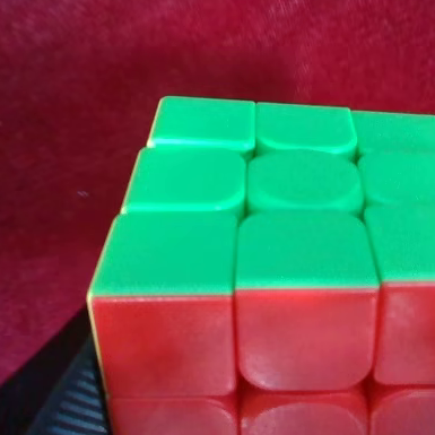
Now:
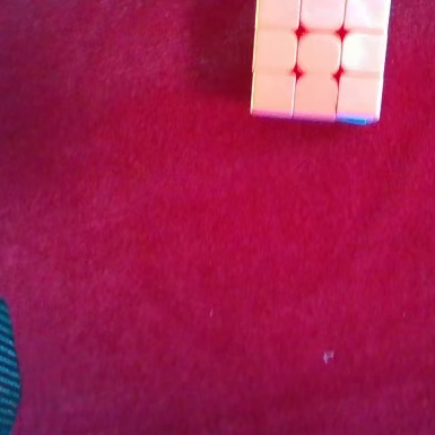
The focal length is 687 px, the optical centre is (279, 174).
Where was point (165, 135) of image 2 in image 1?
[52, 311]
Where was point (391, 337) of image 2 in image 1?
out of view
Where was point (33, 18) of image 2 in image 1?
out of view
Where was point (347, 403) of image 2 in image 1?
out of view
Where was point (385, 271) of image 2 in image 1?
out of view
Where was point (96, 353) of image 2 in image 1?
out of view
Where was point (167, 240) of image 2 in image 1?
out of view
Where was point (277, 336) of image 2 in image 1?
out of view
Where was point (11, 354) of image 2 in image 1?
on the gripper
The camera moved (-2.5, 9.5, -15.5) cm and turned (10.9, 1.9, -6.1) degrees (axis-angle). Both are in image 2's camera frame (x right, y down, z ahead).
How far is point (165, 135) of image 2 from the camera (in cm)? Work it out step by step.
Same point in image 1: (52, 311)
Lens distortion: small
Without the rotation = (52, 311) rotated by (-10.9, -1.9, 6.1) degrees = (-9, 428)
Shift in y = 428 - 135 = 293 px
Pixels from centre = 428 - 174 = 254 px
Depth = (focal length * move down - pixels from centre * move ahead) / shift = (687 * 9.5 - 254 * (-15.5)) / 293 = (6526.5 - (-3937)) / 293 = 10463.5 / 293 = 35.7 cm
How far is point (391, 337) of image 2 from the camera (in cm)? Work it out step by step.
Same point in image 1: out of view, so can't triangulate
Depth by eye ~ 36.6 cm
